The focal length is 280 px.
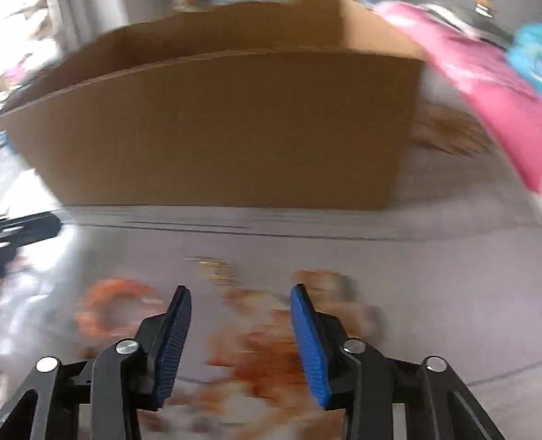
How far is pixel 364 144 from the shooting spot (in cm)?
14.7

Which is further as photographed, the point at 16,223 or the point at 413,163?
the point at 413,163

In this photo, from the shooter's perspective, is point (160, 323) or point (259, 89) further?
point (259, 89)

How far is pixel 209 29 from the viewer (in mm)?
278

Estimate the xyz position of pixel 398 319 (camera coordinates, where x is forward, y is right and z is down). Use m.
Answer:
(0.144, 0.075, 0.057)

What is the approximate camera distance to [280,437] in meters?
0.110

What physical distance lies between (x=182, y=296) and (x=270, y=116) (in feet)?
0.316

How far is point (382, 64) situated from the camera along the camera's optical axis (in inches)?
4.23

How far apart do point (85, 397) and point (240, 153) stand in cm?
14.3

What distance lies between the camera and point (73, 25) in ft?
3.714

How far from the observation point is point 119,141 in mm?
156

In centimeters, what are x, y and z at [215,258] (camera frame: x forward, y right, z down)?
(18.0, -3.6, 2.5)

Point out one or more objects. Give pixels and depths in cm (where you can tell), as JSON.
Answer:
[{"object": "gold trinket", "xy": [211, 267], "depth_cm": 17.6}, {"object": "box", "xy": [218, 130], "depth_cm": 14.7}, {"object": "blurred bracelet", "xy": [115, 306]}]

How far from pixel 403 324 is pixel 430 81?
32.5 cm

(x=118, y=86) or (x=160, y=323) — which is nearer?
(x=160, y=323)

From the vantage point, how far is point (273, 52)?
108mm

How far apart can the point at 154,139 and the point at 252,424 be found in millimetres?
169

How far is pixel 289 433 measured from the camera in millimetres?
111
